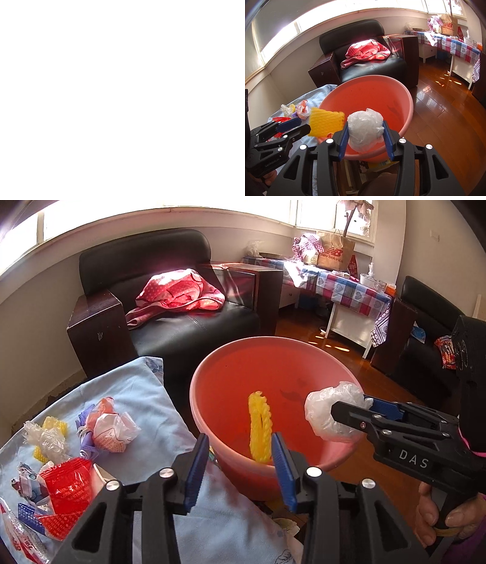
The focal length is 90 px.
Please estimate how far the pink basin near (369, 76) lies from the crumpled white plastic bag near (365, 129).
Approximately 7.4 inches
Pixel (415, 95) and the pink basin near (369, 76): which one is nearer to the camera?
The pink basin near (369, 76)
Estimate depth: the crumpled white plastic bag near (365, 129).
Approximately 4.1 inches
